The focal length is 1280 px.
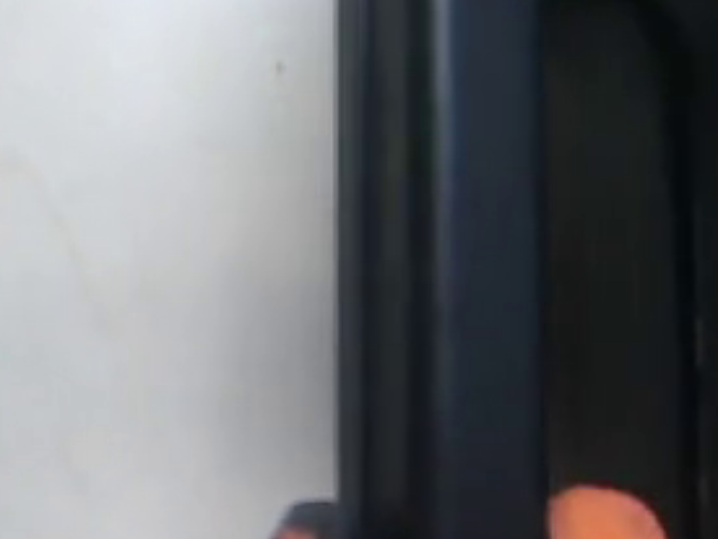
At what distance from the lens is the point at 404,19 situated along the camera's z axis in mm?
108

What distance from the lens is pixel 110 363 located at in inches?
8.25

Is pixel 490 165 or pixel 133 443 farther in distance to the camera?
pixel 133 443

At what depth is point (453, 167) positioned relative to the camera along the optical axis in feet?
0.35

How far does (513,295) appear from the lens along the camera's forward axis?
0.11 m

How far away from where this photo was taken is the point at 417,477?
4.08 inches

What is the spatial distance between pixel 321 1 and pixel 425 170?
120mm

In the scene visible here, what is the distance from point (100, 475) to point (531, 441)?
0.12m

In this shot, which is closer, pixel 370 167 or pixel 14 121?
pixel 370 167

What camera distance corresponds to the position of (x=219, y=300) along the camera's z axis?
0.21 metres

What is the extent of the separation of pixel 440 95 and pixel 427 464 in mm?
31

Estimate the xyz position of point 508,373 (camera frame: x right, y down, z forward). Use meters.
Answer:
(0.012, 0.009, 0.106)

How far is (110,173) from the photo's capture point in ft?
0.70

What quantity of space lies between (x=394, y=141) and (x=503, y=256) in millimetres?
13

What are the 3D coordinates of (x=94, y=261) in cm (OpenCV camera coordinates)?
(-4.2, -0.1, 21.1)

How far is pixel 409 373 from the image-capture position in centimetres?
10.5

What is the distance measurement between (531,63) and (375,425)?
0.111 feet

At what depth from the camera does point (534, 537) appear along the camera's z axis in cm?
10.4

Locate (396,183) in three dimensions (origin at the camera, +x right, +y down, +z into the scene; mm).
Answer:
(3, -7, 108)

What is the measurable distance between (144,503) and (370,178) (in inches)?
4.39
